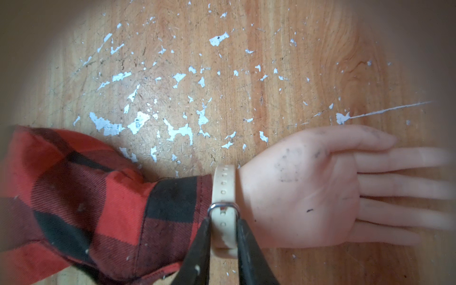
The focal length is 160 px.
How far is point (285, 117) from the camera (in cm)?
15.5
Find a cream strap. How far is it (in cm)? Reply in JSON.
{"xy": [224, 209], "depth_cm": 9.3}
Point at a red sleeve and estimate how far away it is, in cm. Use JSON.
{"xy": [83, 215], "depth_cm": 9.6}
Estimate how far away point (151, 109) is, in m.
0.160
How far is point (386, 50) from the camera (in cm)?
15.7
